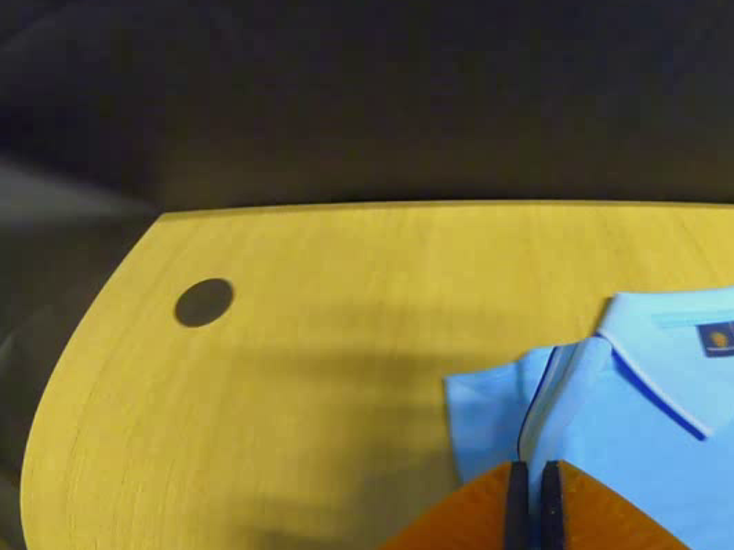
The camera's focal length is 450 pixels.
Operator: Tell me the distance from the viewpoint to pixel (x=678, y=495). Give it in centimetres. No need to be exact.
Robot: Close to 14 centimetres.
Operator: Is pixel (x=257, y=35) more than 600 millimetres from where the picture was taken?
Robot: no
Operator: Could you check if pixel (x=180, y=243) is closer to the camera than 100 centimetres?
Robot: yes
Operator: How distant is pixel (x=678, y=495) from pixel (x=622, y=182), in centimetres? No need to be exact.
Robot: I get 27 centimetres.
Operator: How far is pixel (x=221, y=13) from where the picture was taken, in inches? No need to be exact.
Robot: 9 inches.
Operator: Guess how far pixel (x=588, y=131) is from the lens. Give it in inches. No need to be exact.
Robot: Close to 10 inches.
